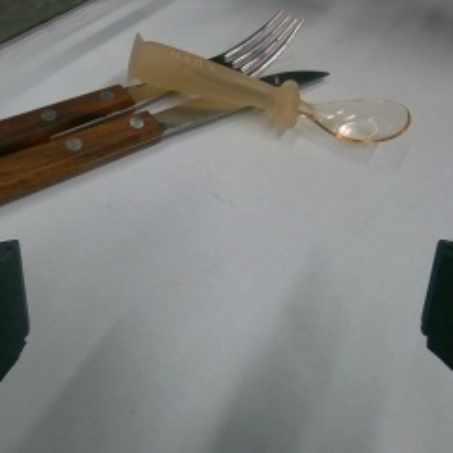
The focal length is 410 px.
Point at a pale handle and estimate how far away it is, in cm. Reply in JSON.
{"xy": [165, 67], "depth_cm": 17.7}
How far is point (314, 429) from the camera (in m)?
0.12
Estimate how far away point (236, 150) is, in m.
0.18
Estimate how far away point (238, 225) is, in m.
0.15
